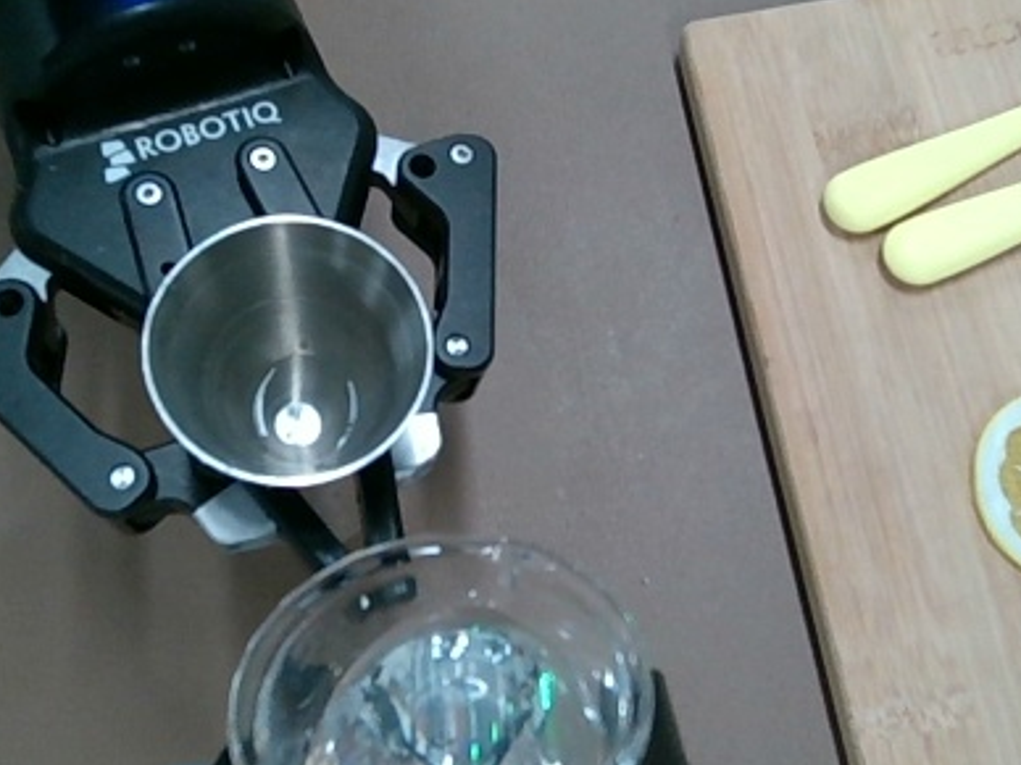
* **gripper opening for the steel cup (centimeters):** 4.8
* **depth to the steel cup (centimeters):** 19.1
